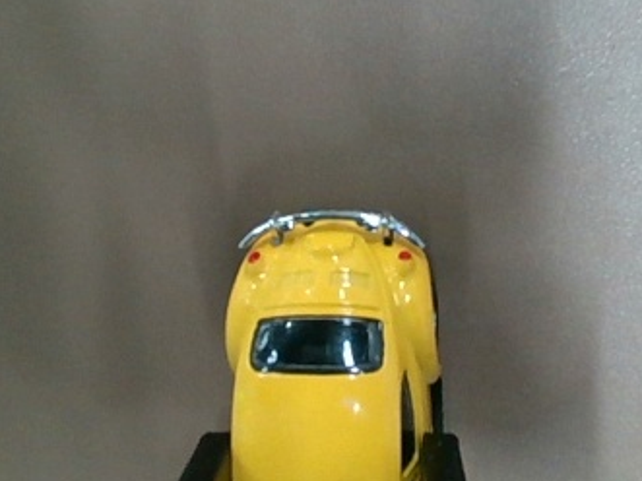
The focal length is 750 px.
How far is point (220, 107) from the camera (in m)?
0.170
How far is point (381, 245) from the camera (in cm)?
15.3
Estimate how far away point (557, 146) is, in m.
0.161
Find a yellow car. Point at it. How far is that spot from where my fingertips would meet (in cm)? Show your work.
Where the fingertips would meet: at (327, 474), depth ~ 16.4 cm
Yellow car: at (332, 322), depth ~ 14.2 cm
Ahead = object depth - fingertip depth = 14.2 - 16.4 = -2.2 cm
Right of the fingertips ~ 0.2 cm
Down from the fingertips ~ -3.7 cm
Total distance = sqrt(ahead**2 + right**2 + down**2) = sqrt((-2.2)**2 + 0.2**2 + (-3.7)**2) = 4.3 cm
